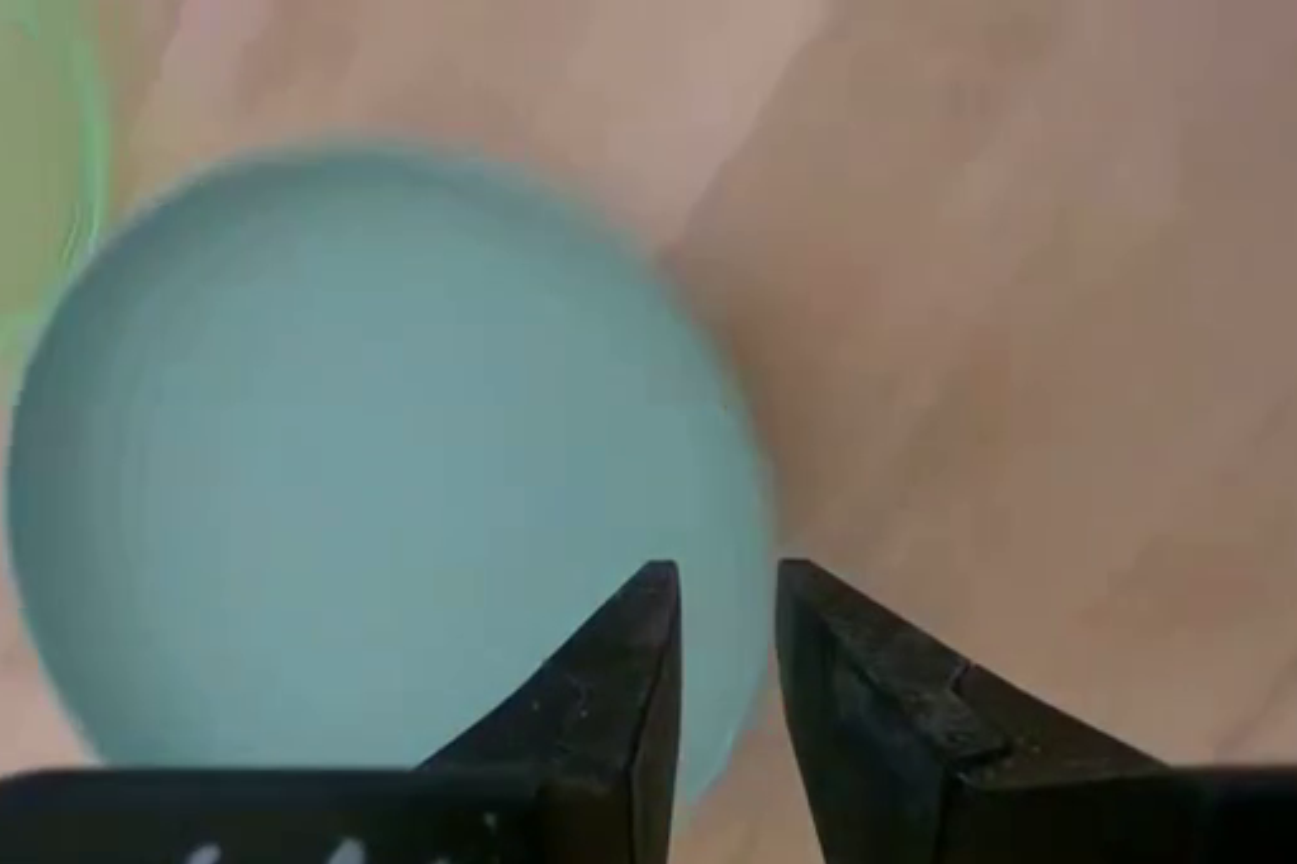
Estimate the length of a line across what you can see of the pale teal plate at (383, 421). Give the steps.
Actual span ≈ 18.7 cm
Edge pixels: (14, 442), (766, 486)
Span in the image = sqrt((766 - 14)^2 + (486 - 442)^2) = 753 px
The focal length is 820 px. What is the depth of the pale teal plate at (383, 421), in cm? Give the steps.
Distance from the camera = focal length * actual span / span in the image = 820 * 18.7 / 753 = 20.4 cm
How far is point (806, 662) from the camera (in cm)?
8.9
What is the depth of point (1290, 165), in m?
0.183
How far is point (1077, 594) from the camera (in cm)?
20.6
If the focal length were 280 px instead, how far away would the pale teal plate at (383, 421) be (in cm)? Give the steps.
Distance from the camera = focal length * actual span / span in the image = 280 * 18.7 / 753 = 7.0 cm
